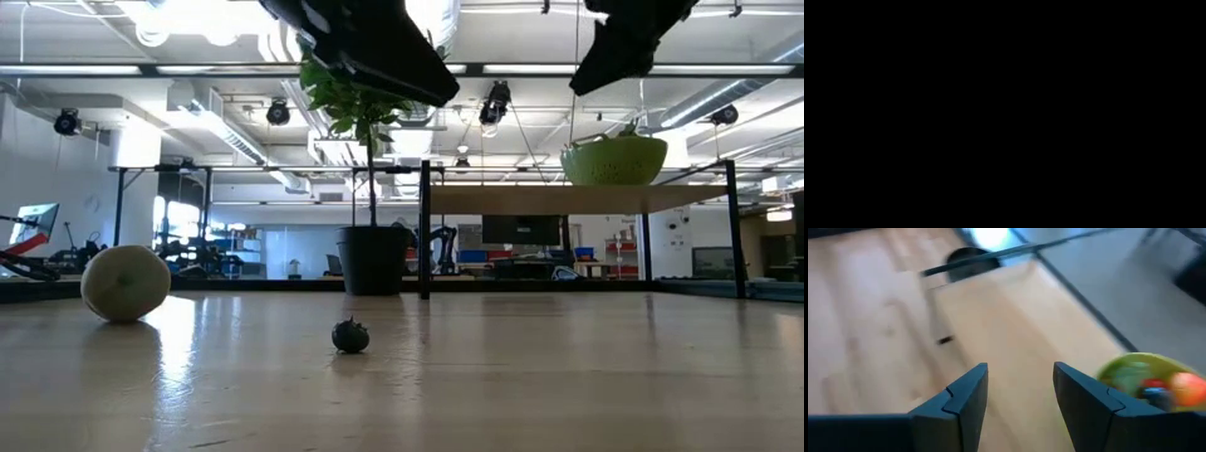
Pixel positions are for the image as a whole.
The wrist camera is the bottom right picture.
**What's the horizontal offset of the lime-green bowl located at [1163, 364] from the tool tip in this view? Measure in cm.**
right: 14.5

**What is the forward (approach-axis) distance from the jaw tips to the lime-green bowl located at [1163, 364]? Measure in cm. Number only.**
8.0

